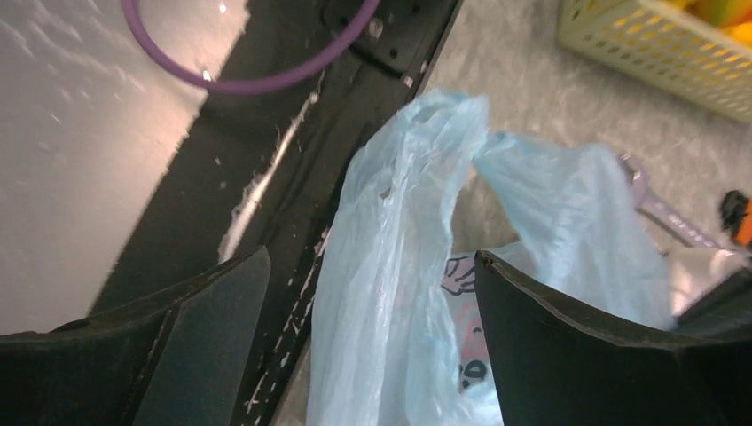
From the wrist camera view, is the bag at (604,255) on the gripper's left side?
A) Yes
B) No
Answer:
B) No
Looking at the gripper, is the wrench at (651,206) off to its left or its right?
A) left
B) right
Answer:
B) right
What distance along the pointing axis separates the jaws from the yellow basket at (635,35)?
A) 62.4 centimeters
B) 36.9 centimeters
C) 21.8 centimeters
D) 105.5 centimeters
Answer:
C) 21.8 centimeters
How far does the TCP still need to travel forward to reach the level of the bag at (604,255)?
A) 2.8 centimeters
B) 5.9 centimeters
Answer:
A) 2.8 centimeters
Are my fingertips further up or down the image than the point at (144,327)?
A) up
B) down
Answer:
A) up
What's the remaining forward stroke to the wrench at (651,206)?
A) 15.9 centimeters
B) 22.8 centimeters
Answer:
A) 15.9 centimeters
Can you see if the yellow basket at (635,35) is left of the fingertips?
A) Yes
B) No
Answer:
B) No
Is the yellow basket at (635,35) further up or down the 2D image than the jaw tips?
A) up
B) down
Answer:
A) up
